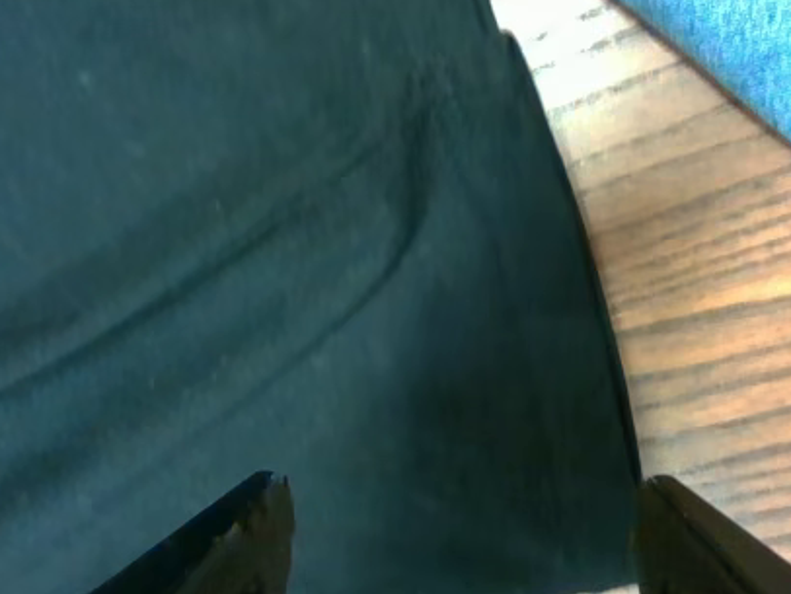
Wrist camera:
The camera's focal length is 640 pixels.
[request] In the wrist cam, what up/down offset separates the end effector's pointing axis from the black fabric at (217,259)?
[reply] The black fabric at (217,259) is 0.8 cm up.
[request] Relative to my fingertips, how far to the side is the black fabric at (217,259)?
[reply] Roughly 6.2 cm to the left for the black fabric at (217,259).
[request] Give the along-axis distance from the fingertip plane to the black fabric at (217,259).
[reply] That'd be 7.6 cm.
